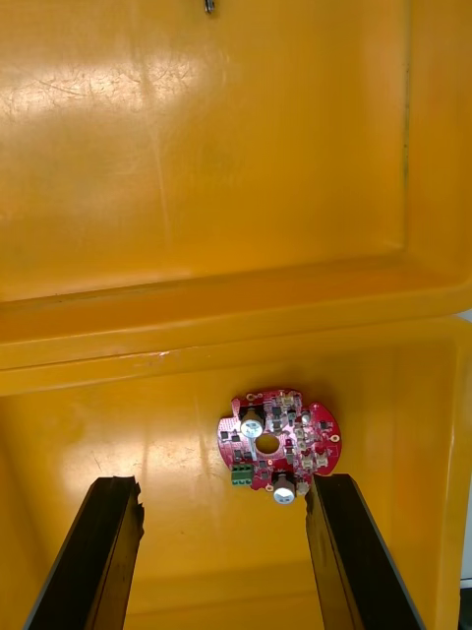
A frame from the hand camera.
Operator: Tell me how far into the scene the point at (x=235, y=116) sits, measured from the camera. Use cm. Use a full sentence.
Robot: The range from the camera to the point at (x=235, y=116) is 22.6 centimeters.
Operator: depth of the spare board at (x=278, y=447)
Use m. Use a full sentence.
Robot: From where the picture was taken, the spare board at (x=278, y=447) is about 0.290 meters away.
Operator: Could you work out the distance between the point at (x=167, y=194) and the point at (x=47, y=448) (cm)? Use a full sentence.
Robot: The segment joining the point at (x=167, y=194) and the point at (x=47, y=448) has a length of 21.2 centimeters.
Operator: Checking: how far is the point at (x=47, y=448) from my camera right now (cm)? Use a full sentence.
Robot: Measured from the camera, the point at (x=47, y=448) is 29.3 centimeters away.
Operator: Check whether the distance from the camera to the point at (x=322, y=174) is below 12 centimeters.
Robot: No.
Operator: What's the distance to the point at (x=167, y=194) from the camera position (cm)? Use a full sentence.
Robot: In this image, the depth of the point at (x=167, y=194) is roughly 23.8 centimeters.
